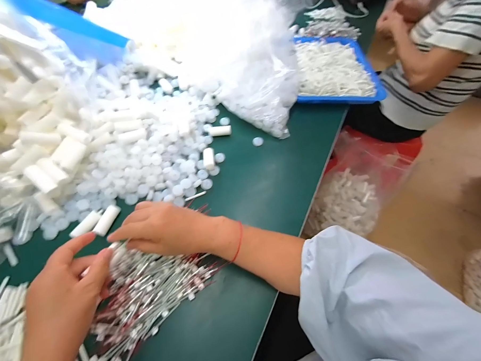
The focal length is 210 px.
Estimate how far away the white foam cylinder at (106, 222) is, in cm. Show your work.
Endpoints: (116, 205), (97, 235)
True span ~ 6.0 cm
Apparent span = sqrt((116 - 97)**2 + (235 - 205)**2) = 36 px
Depth = focal length * true span / apparent span = 210 * 6.0 / 36 = 35.0 cm
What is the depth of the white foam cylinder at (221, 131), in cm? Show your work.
Endpoints: (208, 132), (231, 130)
True span ~ 5.5 cm
Apparent span = sqrt((231 - 208)**2 + (132 - 130)**2) = 23 px
Depth = focal length * true span / apparent span = 210 * 5.5 / 23 = 50.2 cm
